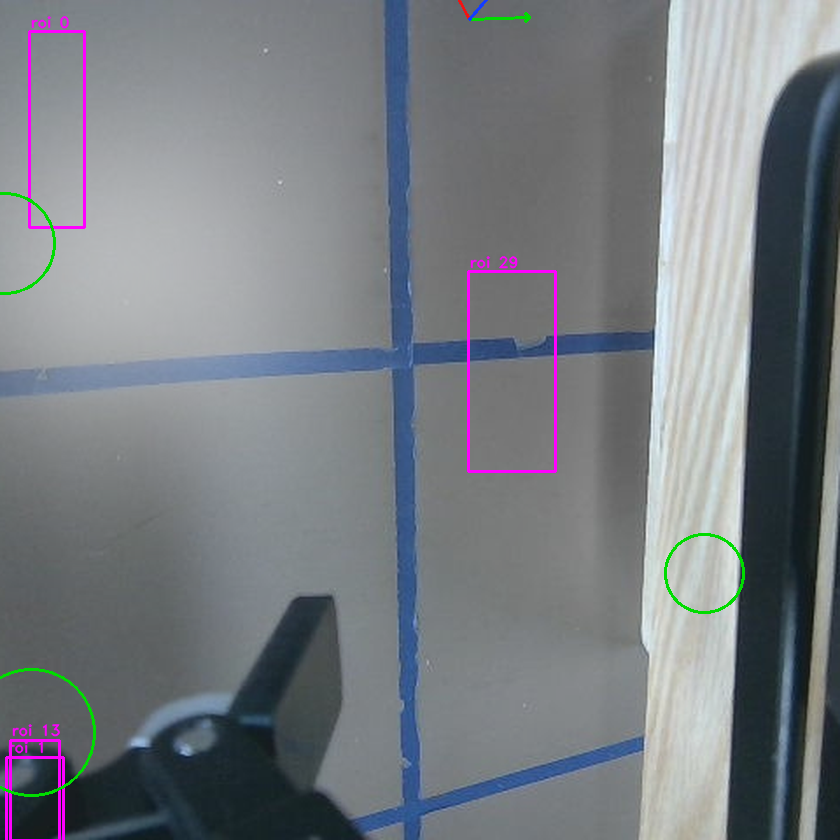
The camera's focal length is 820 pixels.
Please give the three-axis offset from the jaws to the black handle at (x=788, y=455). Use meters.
0.029 m to the right; 0.039 m up; 0.028 m back.

